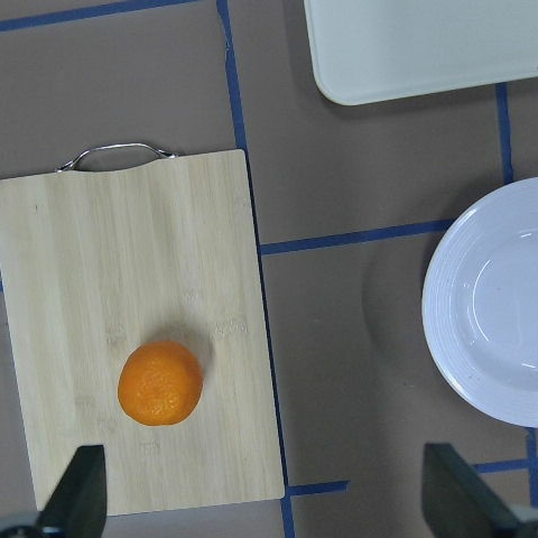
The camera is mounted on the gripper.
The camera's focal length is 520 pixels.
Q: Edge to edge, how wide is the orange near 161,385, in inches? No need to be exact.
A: 3 inches
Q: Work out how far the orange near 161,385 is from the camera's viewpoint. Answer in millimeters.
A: 419 millimeters
